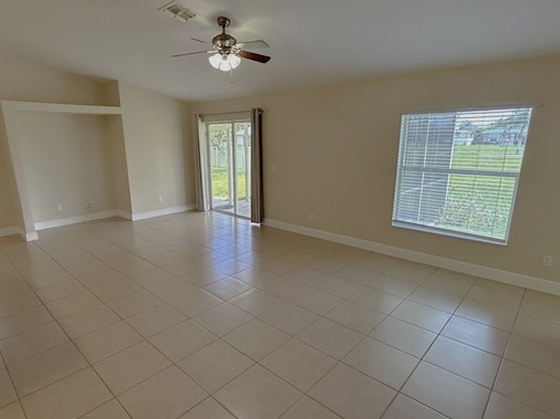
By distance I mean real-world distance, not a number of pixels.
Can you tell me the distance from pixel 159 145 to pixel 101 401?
5.46m

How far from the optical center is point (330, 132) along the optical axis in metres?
4.90

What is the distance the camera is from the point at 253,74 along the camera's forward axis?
4677 millimetres

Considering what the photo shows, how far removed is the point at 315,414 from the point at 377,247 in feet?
10.3

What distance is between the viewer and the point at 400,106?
4215mm

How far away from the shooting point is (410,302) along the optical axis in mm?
3265

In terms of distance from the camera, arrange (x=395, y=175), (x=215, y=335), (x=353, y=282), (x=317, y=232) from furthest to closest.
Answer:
1. (x=317, y=232)
2. (x=395, y=175)
3. (x=353, y=282)
4. (x=215, y=335)

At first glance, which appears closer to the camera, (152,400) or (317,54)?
(152,400)

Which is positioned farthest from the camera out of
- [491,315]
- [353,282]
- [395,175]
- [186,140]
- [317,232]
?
[186,140]

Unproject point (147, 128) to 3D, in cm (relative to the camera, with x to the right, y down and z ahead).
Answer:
(-270, -163, 618)

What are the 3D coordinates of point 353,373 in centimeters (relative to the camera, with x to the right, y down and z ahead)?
(51, 117, 224)

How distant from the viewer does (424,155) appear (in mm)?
4202

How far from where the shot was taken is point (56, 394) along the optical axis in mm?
1923

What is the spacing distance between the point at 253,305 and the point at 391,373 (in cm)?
136

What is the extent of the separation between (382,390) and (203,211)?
5.78 m

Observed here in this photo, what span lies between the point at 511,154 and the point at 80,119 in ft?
22.4

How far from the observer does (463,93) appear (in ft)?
12.3

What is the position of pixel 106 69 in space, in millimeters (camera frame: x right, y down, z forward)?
(-2854, -2297, 4978)

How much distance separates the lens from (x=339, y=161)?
16.0 ft

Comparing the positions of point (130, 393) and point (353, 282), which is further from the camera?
point (353, 282)

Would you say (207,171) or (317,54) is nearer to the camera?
(317,54)

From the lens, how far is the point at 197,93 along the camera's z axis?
602 cm

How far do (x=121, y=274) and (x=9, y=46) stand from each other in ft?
12.9
